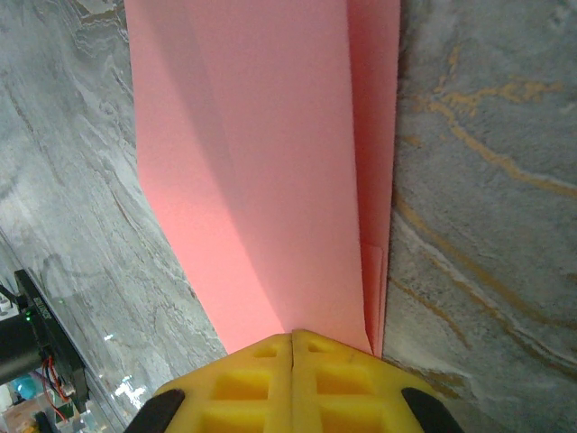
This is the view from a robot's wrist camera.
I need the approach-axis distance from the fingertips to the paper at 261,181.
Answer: Roughly 1.4 centimetres.
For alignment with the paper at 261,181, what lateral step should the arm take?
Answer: 0.8 centimetres left.
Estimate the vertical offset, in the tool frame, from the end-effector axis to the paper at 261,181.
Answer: 4.2 centimetres up.
